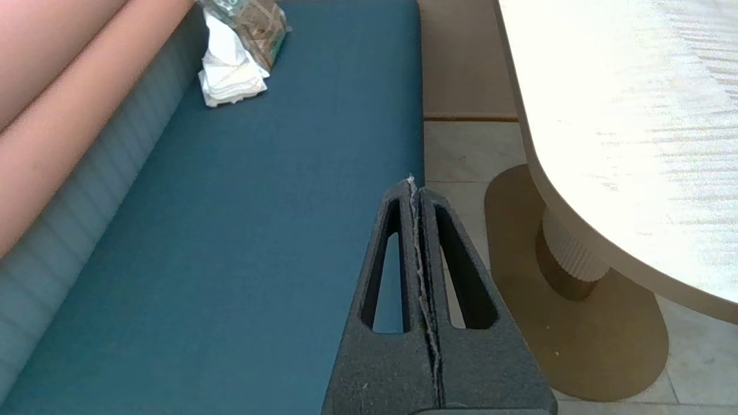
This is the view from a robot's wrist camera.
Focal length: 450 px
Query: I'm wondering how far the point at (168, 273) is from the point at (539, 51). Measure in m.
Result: 0.593 metres
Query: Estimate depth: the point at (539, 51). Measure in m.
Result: 0.475 metres
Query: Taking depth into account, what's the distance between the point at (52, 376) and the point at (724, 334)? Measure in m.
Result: 1.347 metres
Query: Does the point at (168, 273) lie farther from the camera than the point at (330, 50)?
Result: No
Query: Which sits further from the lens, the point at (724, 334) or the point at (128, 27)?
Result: The point at (724, 334)
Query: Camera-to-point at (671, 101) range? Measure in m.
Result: 0.408 metres
